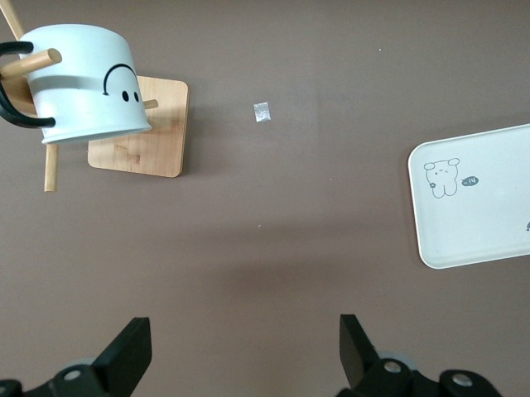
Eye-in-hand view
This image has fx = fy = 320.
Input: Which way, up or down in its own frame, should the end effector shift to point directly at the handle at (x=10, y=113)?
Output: up
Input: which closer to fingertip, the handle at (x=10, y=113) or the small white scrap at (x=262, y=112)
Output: handle
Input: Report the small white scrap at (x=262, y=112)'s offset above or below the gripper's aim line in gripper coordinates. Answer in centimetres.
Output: 17.9 up
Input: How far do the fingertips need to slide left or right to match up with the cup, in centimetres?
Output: 13.0 to the left
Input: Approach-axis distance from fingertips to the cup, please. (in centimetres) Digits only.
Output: 9.6
